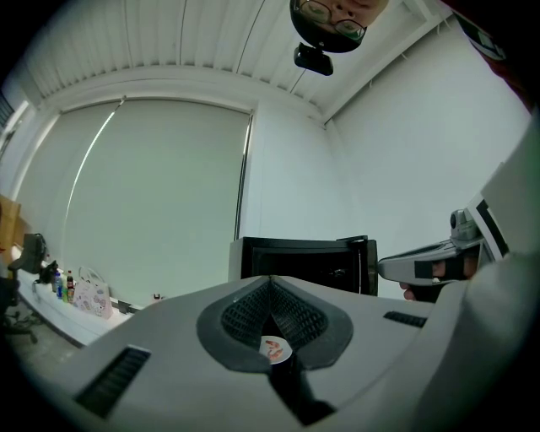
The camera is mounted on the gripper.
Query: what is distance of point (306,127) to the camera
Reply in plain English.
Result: I'd estimate 55.0 in.
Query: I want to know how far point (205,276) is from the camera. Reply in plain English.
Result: Around 35.1 in.
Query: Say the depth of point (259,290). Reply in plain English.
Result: Approximately 3.6 in.
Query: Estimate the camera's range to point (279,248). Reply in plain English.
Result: About 10.9 in.
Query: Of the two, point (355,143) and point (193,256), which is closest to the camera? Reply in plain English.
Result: Point (193,256) sits closer.
